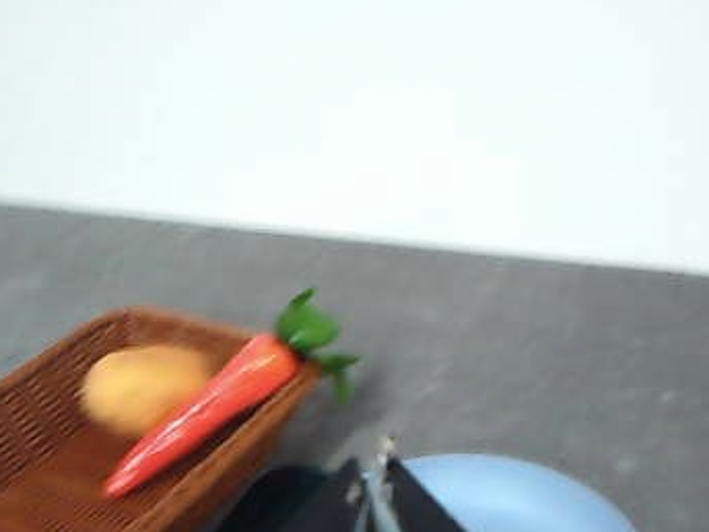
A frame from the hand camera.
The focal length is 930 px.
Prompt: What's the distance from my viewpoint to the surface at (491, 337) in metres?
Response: 0.727 metres

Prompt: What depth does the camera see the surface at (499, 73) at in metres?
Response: 0.779 metres

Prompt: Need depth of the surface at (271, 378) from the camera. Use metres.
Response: 0.578 metres

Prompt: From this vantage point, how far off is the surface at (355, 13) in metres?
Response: 0.806 metres

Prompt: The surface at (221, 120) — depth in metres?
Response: 0.907 metres

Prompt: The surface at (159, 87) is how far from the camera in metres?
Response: 0.916 metres

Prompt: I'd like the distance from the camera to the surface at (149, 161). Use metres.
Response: 0.962 metres

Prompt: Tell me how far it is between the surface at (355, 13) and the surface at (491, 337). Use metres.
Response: 0.303 metres

